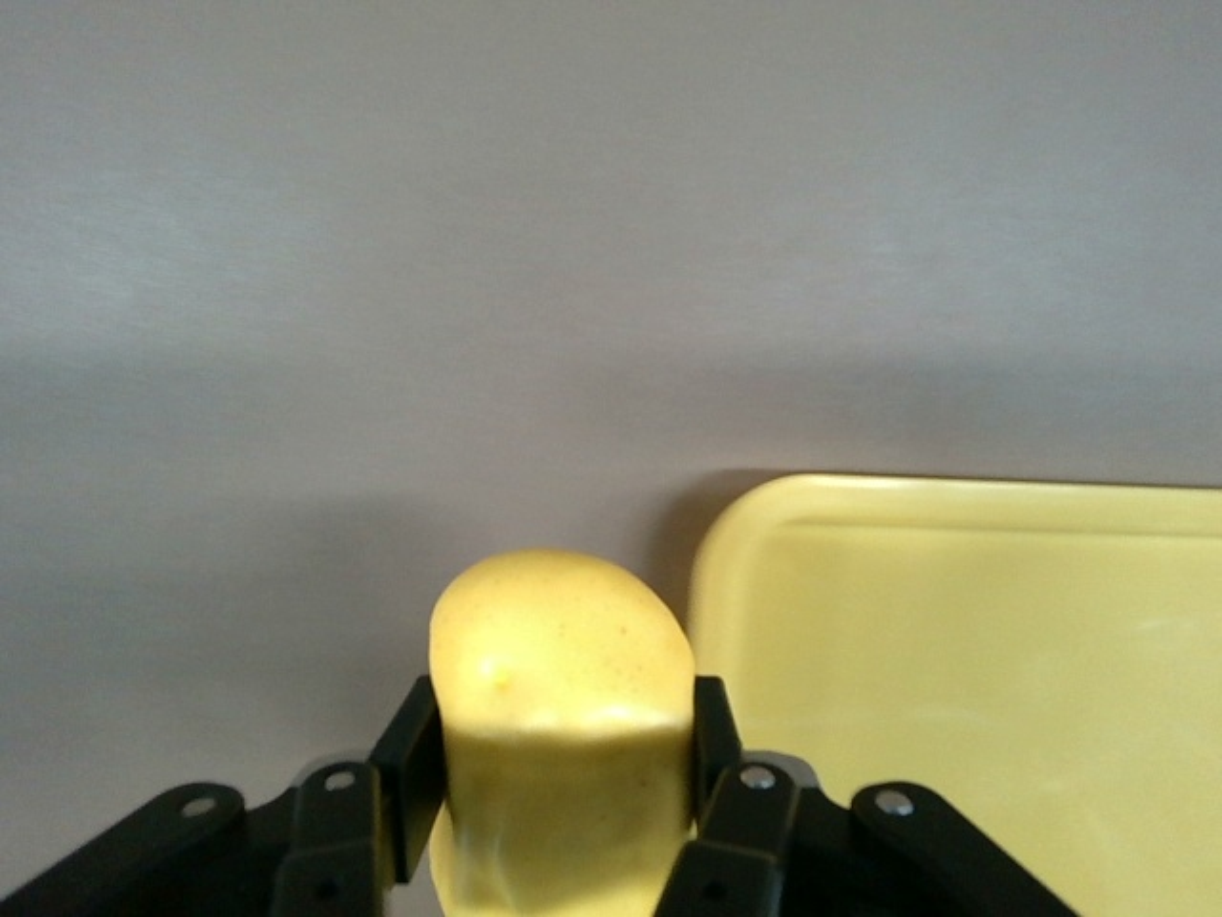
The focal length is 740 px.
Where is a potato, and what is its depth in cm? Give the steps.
Pixel: (562, 715)
Edge pixels: (443, 732), (691, 736)
Apparent size = √((691 - 443)² + (736 - 732)²) = 248 px
Physical size ≈ 4.5 cm
Distance from the camera = focal length · physical size / apparent size = 740 · 4.5 / 248 = 13.4 cm
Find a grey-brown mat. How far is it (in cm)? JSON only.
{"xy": [382, 285], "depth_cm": 23.6}
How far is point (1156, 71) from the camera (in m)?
0.24
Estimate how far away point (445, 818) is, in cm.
13.8
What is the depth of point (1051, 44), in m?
0.24
